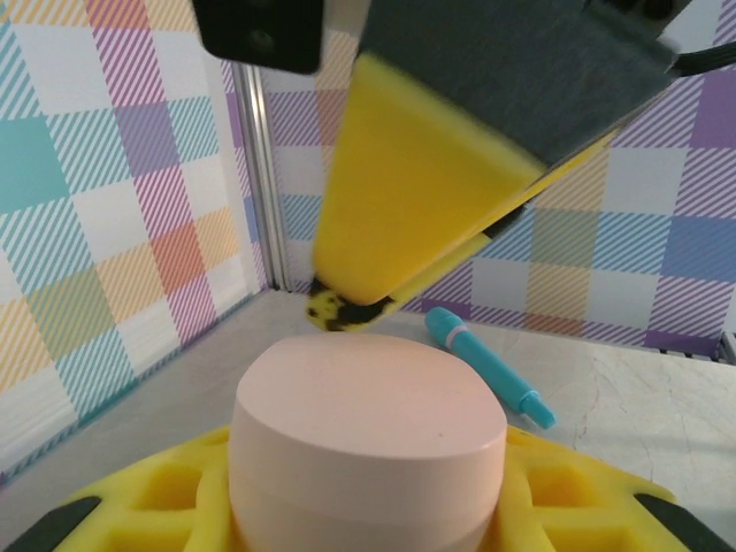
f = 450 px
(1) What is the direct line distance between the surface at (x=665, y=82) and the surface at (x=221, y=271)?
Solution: It comes to 76.1 centimeters.
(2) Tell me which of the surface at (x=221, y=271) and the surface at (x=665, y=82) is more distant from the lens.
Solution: The farther one is the surface at (x=221, y=271).
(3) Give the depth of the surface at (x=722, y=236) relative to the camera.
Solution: I'd estimate 58.3 centimeters.
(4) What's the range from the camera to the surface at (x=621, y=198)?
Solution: Roughly 61.3 centimeters.
